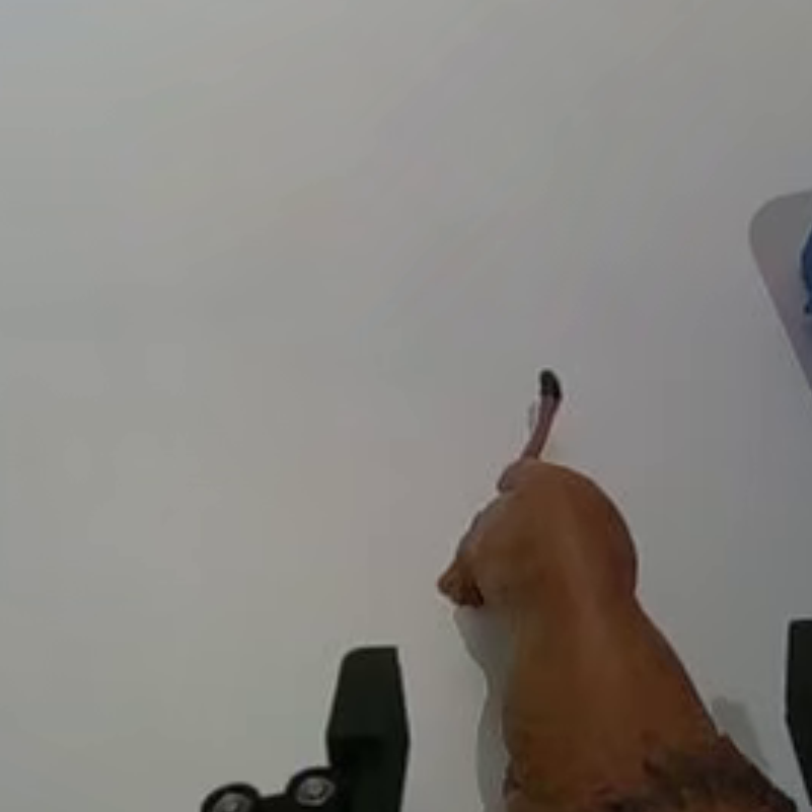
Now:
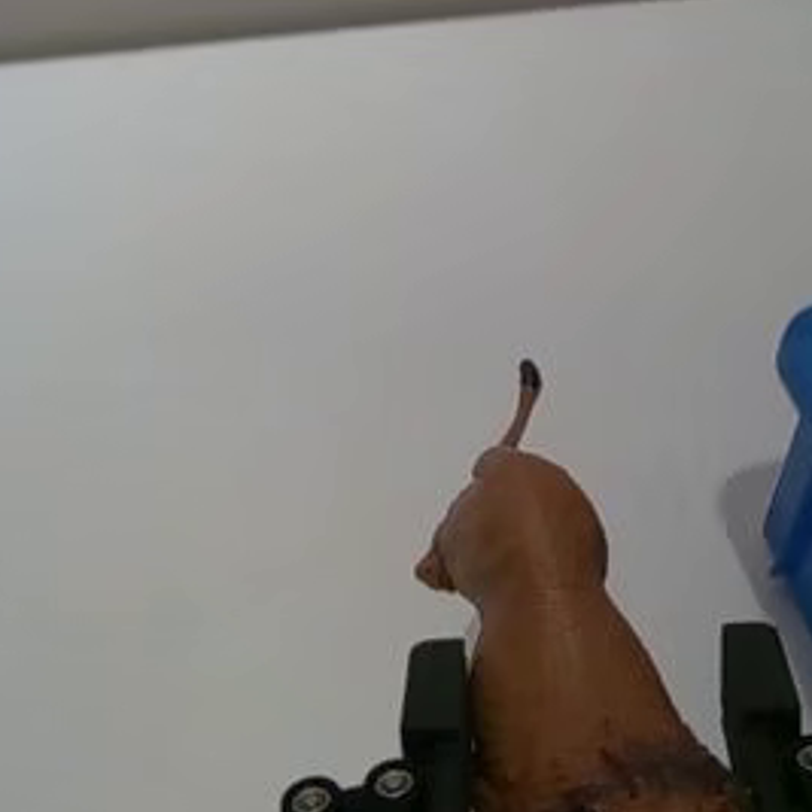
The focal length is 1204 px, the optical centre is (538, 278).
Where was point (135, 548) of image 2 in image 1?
[83, 244]
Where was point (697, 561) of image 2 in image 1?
[723, 294]
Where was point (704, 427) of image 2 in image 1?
[735, 153]
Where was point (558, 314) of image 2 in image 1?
[575, 22]
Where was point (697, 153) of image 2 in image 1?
out of view
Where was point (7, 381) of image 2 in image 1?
out of view
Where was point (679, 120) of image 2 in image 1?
out of view
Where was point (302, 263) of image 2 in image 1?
out of view
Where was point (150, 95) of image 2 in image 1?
out of view
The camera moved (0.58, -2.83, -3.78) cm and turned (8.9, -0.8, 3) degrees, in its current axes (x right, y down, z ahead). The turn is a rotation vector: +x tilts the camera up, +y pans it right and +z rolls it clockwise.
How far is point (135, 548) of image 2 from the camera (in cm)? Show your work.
Same point in image 1: (83, 244)
Lens distortion: small
Without the rotation = (83, 244) rotated by (-8.9, 0.8, -3) degrees = (102, 455)
Disparity in y = 455 - 548 = -93 px
Pixels from centre = 455 - 278 = 177 px
Depth = (focal length * move down - pixels from centre * move ahead) / disparity = (1204 * (-2.83) - 177 * (-3.78)) / (-93) = (-3407.32 - (-669.06)) / (-93) = -2738.26 / (-93) = 29.4 cm
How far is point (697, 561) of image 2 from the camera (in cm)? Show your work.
Same point in image 1: (723, 294)
Lens distortion: small
Without the rotation = (723, 294) rotated by (-8.9, 0.8, -3) degrees = (748, 473)
Disparity in y = 473 - 561 = -88 px
Pixels from centre = 473 - 278 = 195 px
Depth = (focal length * move down - pixels from centre * move ahead) / disparity = (1204 * (-2.83) - 195 * (-3.78)) / (-88) = (-3407.32 - (-737.1)) / (-88) = -2670.22 / (-88) = 30.3 cm
